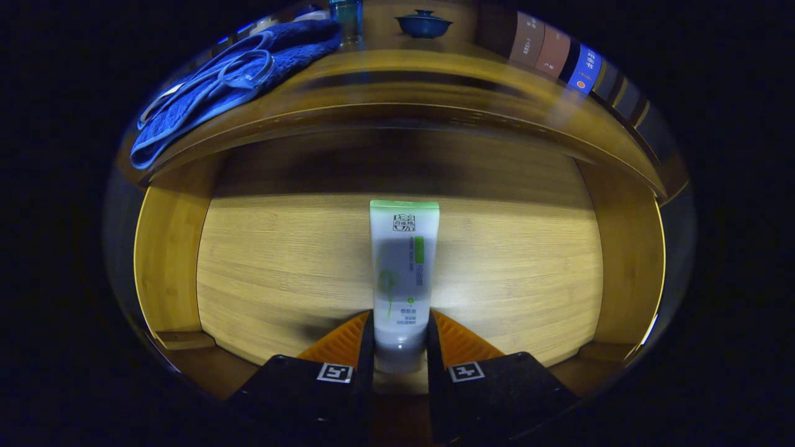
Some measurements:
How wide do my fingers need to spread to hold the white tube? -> approximately 3.3 cm
